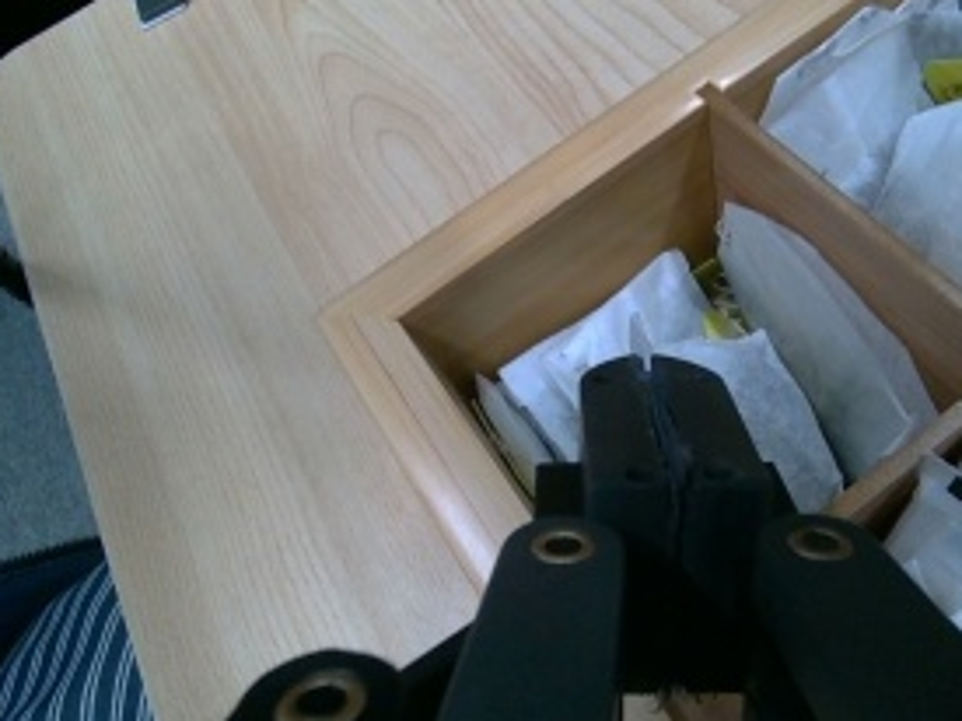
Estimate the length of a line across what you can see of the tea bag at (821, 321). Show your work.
Real span ≈ 1.7 cm
Edge pixels: (778, 350), (858, 298)
Span in pixels = √((858 − 778)² + (350 − 298)²) = 95 px
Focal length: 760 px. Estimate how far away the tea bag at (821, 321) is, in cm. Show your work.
Distance = focal length × real span / span in pixels = 760 × 1.7 / 95 = 13.6 cm
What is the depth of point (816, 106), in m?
0.146
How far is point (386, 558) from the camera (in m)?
0.190
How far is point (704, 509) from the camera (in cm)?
7.4
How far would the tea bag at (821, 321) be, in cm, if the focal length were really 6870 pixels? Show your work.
Distance = focal length × real span / span in pixels = 6870 × 1.7 / 95 = 122.9 cm
